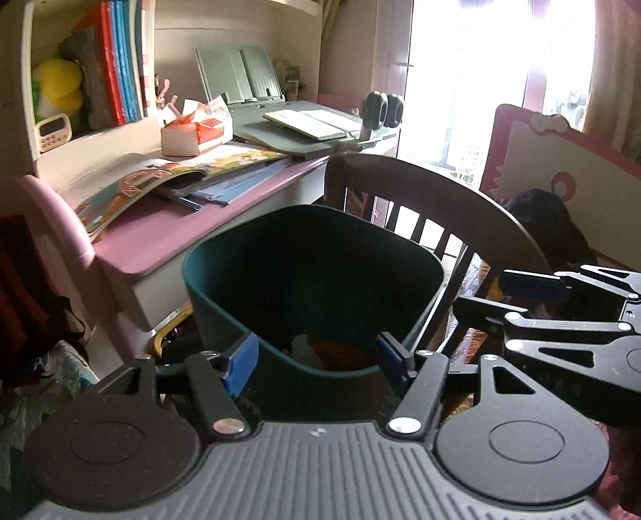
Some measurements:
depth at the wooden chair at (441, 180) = 42.9 centimeters
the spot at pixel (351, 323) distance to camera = 43.2 centimeters
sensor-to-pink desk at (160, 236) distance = 30.6 centimeters
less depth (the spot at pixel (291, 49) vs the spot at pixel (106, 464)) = the spot at pixel (106, 464)
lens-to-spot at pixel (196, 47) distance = 63.4 centimeters
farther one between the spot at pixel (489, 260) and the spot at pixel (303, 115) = the spot at pixel (303, 115)
